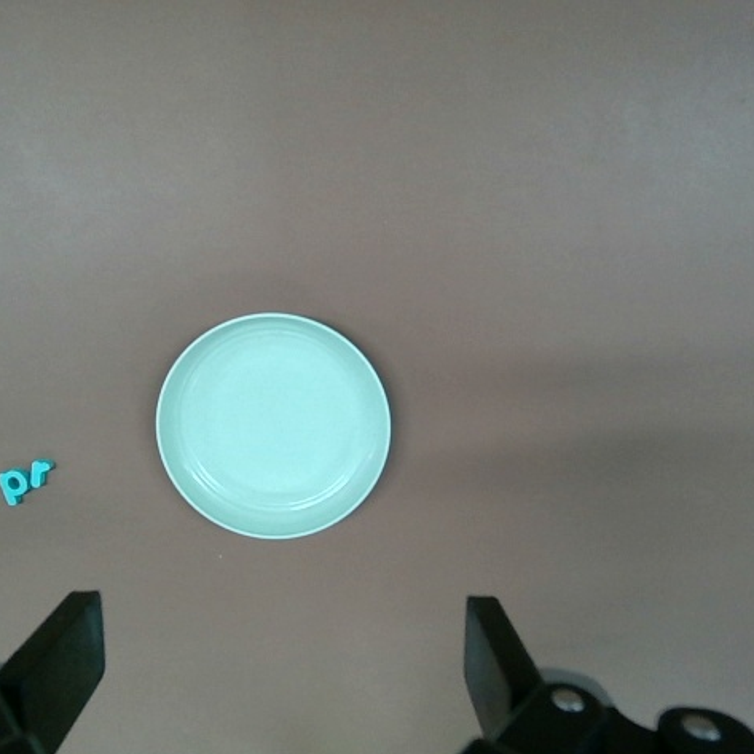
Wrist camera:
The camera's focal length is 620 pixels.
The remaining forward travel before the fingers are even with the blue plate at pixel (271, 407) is 15 inches.
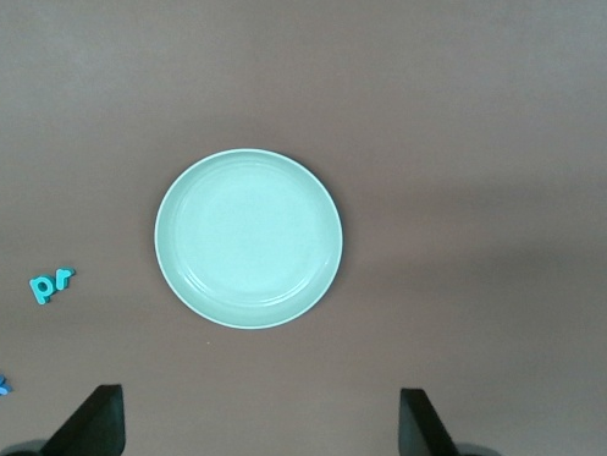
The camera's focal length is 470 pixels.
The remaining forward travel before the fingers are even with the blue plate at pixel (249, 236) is 14 inches.
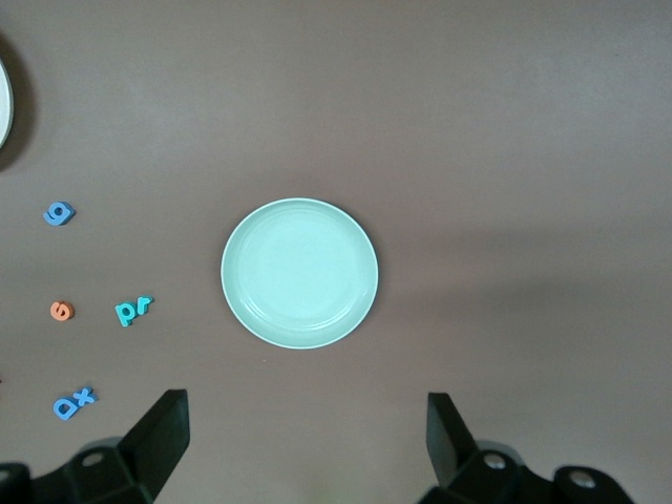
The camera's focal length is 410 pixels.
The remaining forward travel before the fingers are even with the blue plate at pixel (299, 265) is 15 inches.
